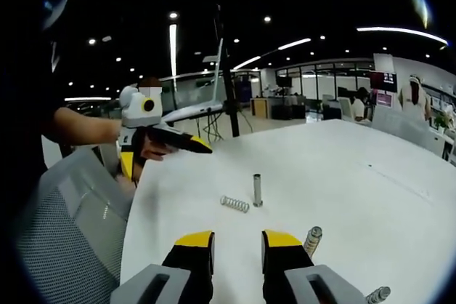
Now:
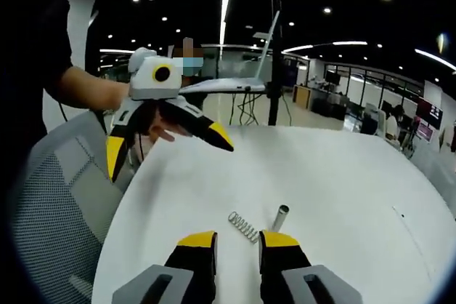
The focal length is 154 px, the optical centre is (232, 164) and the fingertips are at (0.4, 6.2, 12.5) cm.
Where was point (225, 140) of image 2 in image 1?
[205, 146]
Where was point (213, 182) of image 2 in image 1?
[201, 185]
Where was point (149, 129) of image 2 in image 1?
[141, 154]
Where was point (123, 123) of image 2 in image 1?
[128, 143]
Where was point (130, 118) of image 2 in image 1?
[131, 140]
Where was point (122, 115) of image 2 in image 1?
[124, 139]
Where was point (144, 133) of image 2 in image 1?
[140, 156]
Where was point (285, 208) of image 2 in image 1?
[258, 175]
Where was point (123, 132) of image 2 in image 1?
[129, 149]
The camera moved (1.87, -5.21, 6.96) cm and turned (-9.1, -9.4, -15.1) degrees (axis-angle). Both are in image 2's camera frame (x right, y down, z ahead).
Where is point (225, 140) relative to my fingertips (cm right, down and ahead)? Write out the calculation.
In image 1: (205, 146)
Lens distortion: small
Corrected for the turn = (205, 146) rotated by (9.1, 9.4, 15.1) degrees = (239, 118)
Parallax in y = 118 − 140 = -22 px
Pixels from centre = 118 − 164 = -46 px
Depth = (focal length × move down − pixels from centre × move ahead) / parallax = (154 × (-5.21) − (-46) × 6.96) / (-22) = (-802.34 − (-320.16)) / (-22) = -482.18 / (-22) = 21.9 cm
Right of the camera = (x − centre x) × depth / focal length = (225 − 232) × 21.9 / 154 = -1.0 cm
Down from the camera = (y − centre y) × depth / focal length = (140 − 164) × 21.9 / 154 = -3.4 cm
From the fingertips = (right, down, depth) − fingertips = (-1.0, -3.4, 21.9) − (0.4, 6.2, 12.5) = (-1.4, -9.6, 9.4) cm
Between the fingers? no
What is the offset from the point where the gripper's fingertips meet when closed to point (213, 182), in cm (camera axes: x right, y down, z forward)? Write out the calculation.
In image 1: (201, 185)
Lens distortion: small
Corrected for the turn = (201, 185) rotated by (9.1, 9.4, 15.1) degrees = (225, 155)
Parallax in y = 155 − 182 = -27 px
Pixels from centre = 155 − 164 = -9 px
Depth = (focal length × move down − pixels from centre × move ahead) / parallax = (154 × (-5.21) − (-9) × 6.96) / (-27) = (-802.34 − (-62.64)) / (-27) = -739.7 / (-27) = 27.4 cm
Right of the camera ≈ -3.5 cm
Down from the camera ≈ 3.3 cm
From the fingertips = (right, down, depth) − fingertips = (-3.5, 3.3, 27.4) − (0.4, 6.2, 12.5) = (-3.9, -2.9, 14.9) cm
Between the fingers? no
